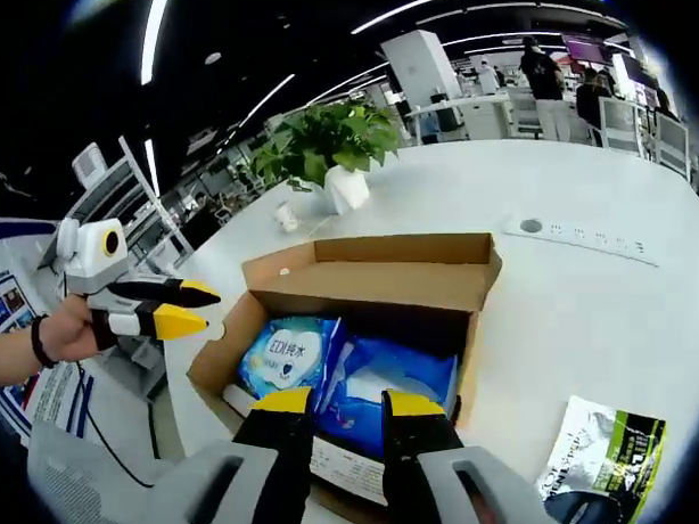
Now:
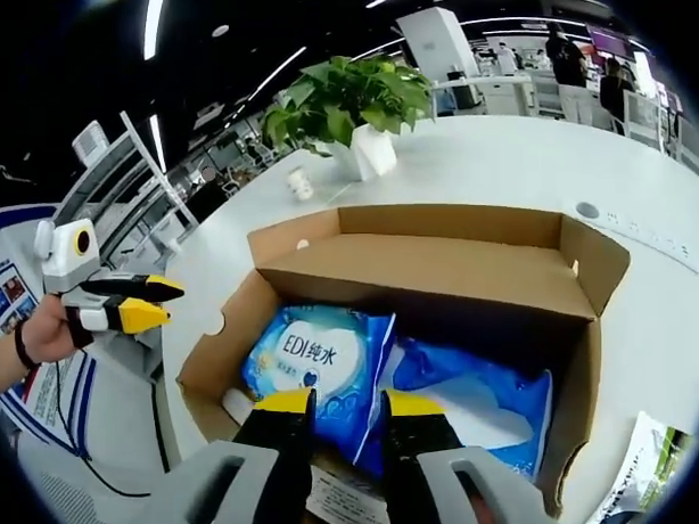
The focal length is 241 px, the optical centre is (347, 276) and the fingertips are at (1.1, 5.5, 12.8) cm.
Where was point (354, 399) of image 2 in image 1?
[318, 379]
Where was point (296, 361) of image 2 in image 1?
[278, 357]
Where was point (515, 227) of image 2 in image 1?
[448, 249]
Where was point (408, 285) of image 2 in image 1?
[360, 298]
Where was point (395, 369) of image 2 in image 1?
[346, 357]
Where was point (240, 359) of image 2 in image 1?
[236, 360]
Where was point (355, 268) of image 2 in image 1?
[324, 287]
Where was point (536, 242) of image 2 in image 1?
[468, 259]
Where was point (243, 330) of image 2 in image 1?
[239, 338]
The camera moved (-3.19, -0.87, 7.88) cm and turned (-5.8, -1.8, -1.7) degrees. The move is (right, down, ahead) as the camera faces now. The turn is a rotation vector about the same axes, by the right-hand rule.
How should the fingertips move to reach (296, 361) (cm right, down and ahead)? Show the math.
Same point in image 1: (278, 357)
Lens distortion: small
Without the rotation = (278, 357) rotated by (5.8, 1.8, 1.7) degrees = (286, 328)
Disparity in y = 328 - 361 = -33 px
Pixels from centre = 328 - 276 = 52 px
Depth = (focal length · move down - pixels from centre · move ahead) / disparity = (241 · (-0.87) - 52 · 7.88) / (-33) = (-209.67 - 409.76) / (-33) = -619.43 / (-33) = 18.8 cm
Right of the camera ≈ -4.2 cm
Down from the camera ≈ 7.0 cm
Offset = (right, down, depth) - fingertips = (-4.2, 7.0, 18.8) - (1.1, 5.5, 12.8) = (-5.3, 1.5, 6.0) cm
Between the fingers? no
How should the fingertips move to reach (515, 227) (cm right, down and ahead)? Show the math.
Same point in image 1: (448, 249)
Lens distortion: too large to triangulate
Estimated depth ≈ 20.9 cm
Right of the camera ≈ 17.9 cm
Down from the camera ≈ -5.3 cm
Offset = (right, down, depth) - fingertips = (17.9, -5.3, 20.9) - (1.1, 5.5, 12.8) = (16.8, -10.8, 8.1) cm
Between the fingers? no
